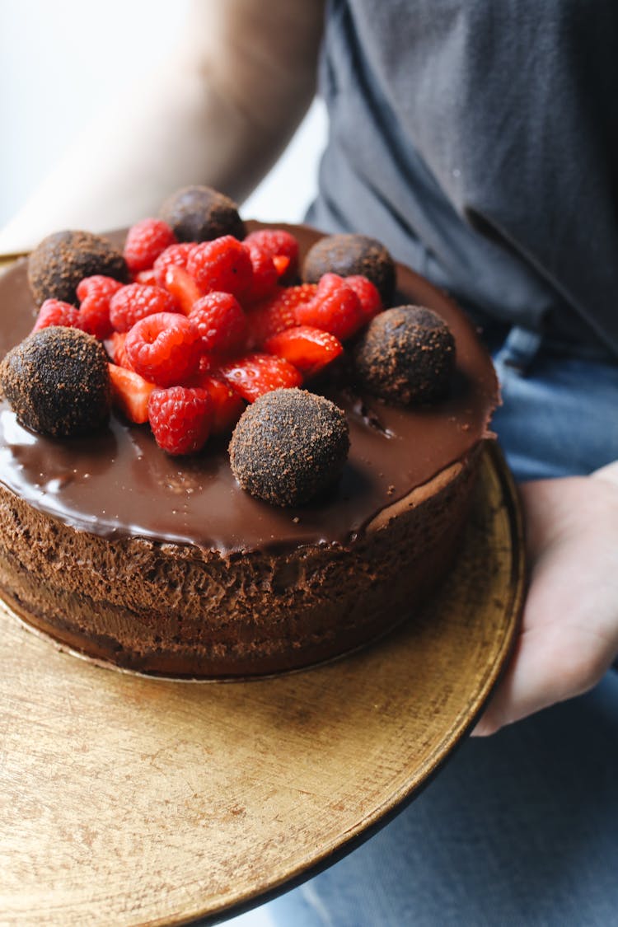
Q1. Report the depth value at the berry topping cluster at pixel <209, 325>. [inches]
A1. 15.8 in.

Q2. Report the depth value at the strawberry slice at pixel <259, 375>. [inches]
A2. 16.0 in.

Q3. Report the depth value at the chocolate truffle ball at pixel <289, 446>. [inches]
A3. 14.7 in.

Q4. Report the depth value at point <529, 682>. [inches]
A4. 17.0 in.

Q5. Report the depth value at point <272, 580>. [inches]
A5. 15.4 in.

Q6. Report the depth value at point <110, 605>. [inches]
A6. 15.9 in.

